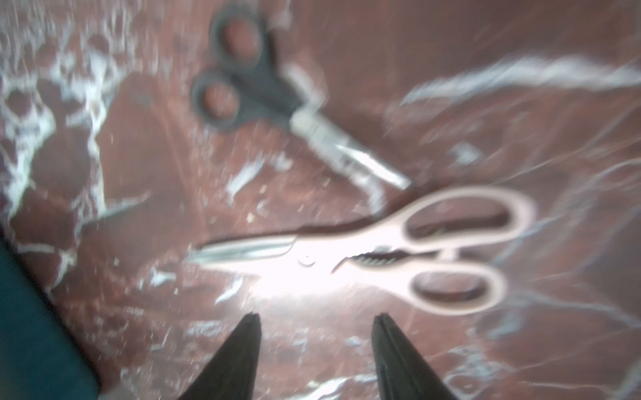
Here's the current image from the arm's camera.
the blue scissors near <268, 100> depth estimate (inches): 5.1
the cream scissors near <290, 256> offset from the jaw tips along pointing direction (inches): 2.1
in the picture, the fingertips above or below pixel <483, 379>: above
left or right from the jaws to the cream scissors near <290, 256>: left
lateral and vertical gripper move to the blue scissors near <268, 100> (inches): 1.1 left, 3.0 up
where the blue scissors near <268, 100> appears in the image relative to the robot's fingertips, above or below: above
